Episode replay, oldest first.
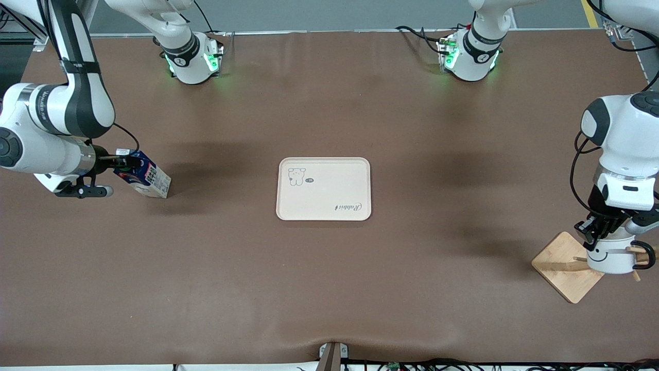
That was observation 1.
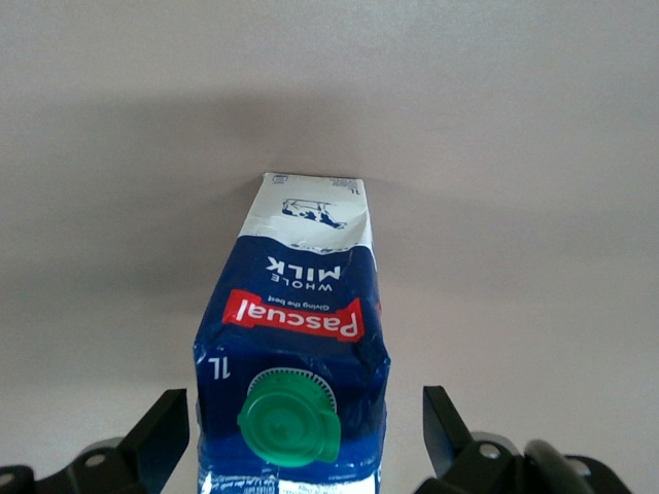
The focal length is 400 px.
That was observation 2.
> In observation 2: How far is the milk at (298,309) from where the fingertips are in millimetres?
37
